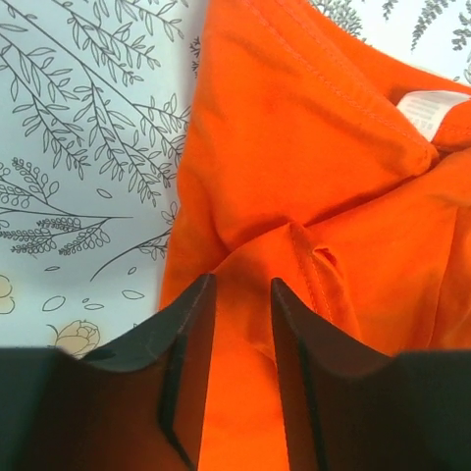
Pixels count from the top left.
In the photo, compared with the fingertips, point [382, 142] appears higher.
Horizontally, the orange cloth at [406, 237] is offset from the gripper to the right.
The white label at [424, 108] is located 10.3 cm from the end effector's fingertips.
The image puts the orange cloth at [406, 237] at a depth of 17.3 cm.
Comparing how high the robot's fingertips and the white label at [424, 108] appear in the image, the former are lower.
